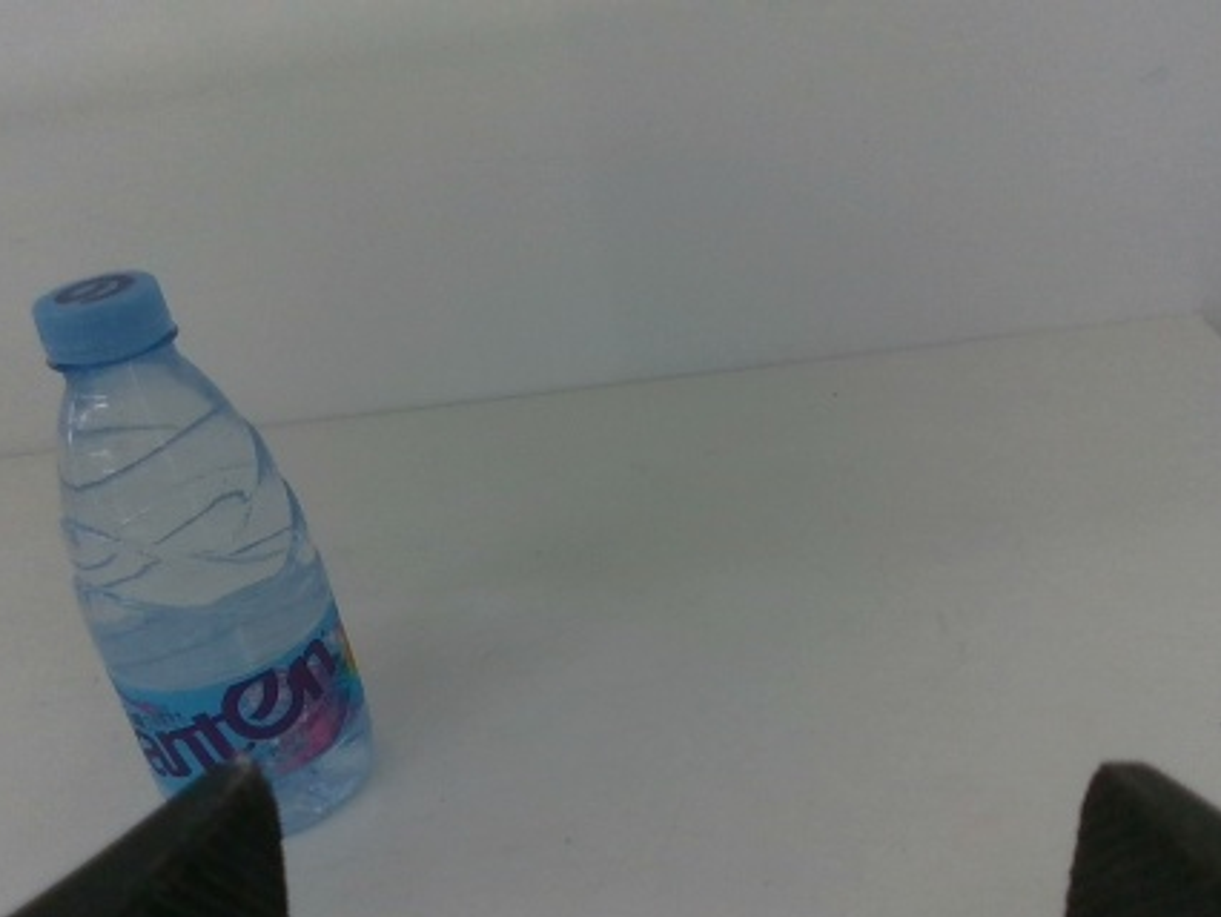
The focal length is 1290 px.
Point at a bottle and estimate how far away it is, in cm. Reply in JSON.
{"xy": [202, 591], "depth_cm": 34.2}
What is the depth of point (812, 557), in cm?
47.7
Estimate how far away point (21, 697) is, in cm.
47.4
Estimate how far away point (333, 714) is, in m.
0.375
